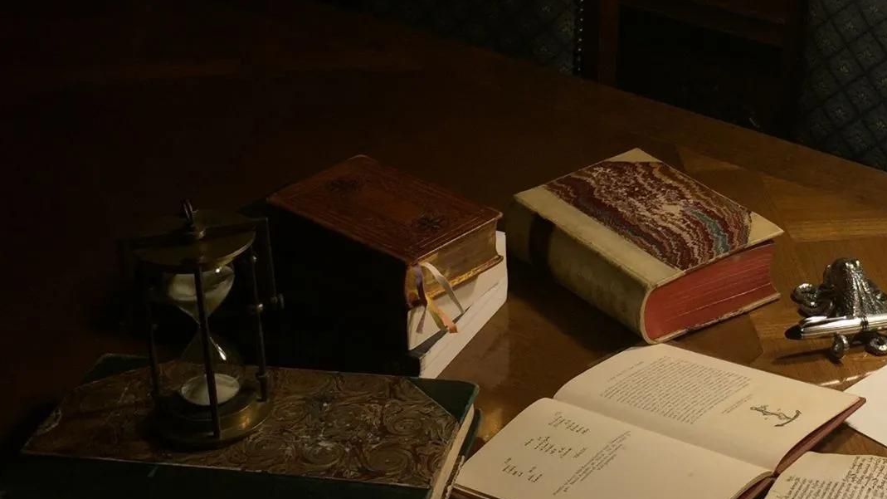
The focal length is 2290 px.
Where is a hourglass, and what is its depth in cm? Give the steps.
Position in the image: (199, 292)
Edges: (202, 212), (211, 444)
Span in the image = sqrt((211 - 202)^2 + (444 - 212)^2) = 232 px
True span: about 15.3 cm
Depth = focal length * true span / span in the image = 2290 * 15.3 / 232 = 151.0 cm
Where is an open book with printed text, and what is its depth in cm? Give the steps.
Position in the image: (648, 449)
Edges: (454, 491), (860, 401)
Span in the image = sqrt((860 - 454)^2 + (491 - 401)^2) = 416 px
True span: about 28.6 cm
Depth = focal length * true span / span in the image = 2290 * 28.6 / 416 = 157.4 cm
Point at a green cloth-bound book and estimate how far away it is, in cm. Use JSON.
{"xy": [235, 480], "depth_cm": 148.7}
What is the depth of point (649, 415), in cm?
162.2
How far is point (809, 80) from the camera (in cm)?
228.4
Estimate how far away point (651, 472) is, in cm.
155.1
